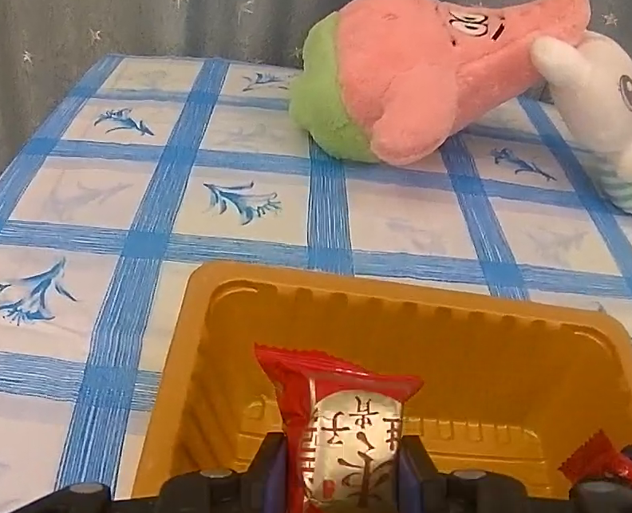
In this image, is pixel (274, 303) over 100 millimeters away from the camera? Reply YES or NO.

YES

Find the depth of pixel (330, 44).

438 millimeters

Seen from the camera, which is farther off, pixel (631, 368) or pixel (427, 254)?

pixel (427, 254)

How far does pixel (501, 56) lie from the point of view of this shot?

427 millimeters

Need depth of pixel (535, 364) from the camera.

281 millimeters

